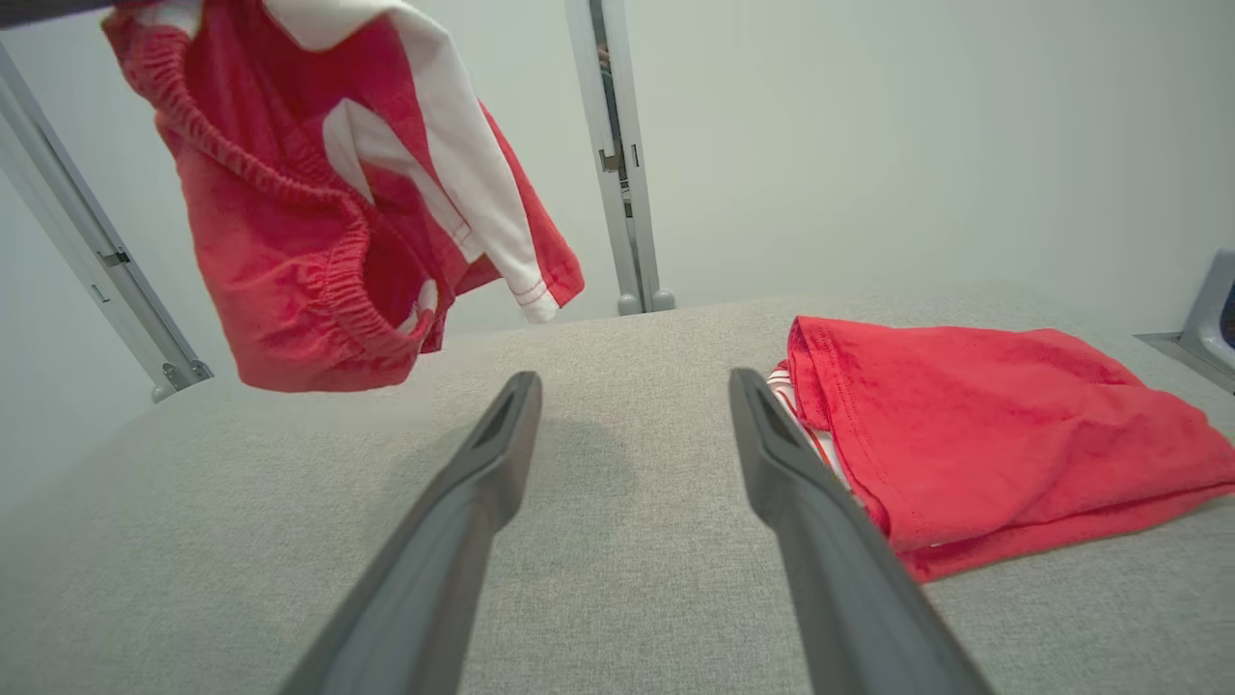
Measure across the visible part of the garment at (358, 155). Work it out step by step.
Real size ≈ 12.1 cm
Edges: (189, 222), (482, 108)
Apparent size = √((482 − 189)² + (222 − 108)²) = 314 px
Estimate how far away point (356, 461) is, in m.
0.373
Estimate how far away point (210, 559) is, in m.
0.313
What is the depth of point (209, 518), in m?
0.346
